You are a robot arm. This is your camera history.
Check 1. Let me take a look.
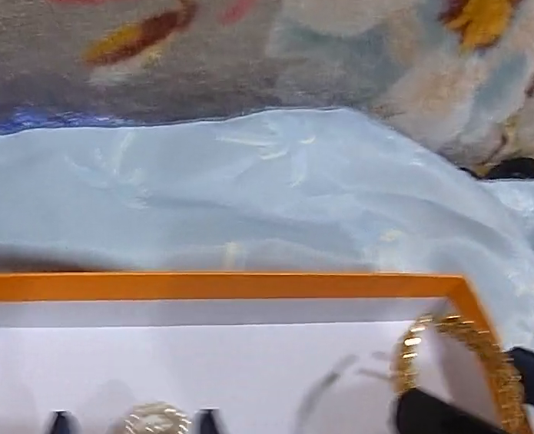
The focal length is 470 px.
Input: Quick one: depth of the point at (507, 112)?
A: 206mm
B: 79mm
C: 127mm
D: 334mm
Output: D
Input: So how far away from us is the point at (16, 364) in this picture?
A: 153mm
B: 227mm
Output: A
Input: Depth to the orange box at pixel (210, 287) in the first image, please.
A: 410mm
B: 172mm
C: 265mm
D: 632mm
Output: B
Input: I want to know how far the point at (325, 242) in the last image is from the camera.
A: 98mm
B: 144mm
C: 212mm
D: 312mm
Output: C
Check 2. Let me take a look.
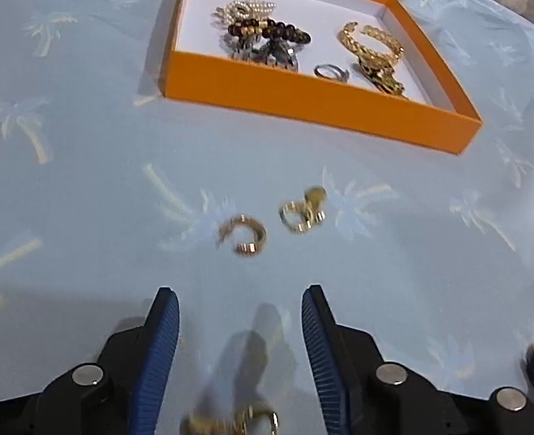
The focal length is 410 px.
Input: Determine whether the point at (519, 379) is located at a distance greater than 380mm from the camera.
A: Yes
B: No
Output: B
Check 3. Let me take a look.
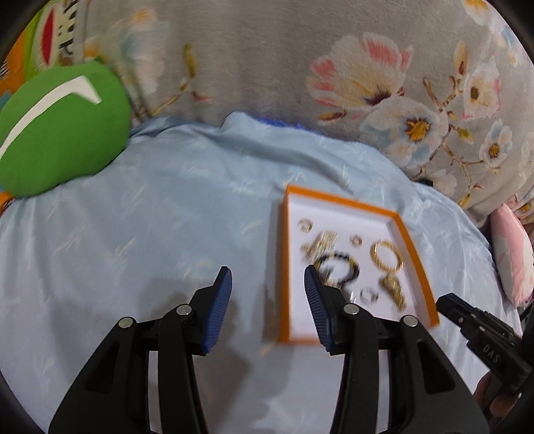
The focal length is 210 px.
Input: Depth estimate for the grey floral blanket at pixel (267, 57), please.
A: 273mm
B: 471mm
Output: A
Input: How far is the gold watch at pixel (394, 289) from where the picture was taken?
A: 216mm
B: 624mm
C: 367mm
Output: A
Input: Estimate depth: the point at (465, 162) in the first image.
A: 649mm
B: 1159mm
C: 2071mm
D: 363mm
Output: D
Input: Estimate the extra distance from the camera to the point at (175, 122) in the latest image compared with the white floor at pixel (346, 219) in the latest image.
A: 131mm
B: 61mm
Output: B
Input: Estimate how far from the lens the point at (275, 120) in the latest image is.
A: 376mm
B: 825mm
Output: A
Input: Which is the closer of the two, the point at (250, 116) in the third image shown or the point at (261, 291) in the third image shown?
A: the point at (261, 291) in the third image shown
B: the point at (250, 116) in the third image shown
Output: A
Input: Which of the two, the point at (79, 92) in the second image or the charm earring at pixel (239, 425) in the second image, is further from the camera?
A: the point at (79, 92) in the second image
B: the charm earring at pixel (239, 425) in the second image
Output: A
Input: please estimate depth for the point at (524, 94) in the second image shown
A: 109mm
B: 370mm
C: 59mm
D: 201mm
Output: B
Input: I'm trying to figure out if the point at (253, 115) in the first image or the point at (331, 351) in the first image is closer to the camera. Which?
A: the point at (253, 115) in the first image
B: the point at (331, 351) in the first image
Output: B
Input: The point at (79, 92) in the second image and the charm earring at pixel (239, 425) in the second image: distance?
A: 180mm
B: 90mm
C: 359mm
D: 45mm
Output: A
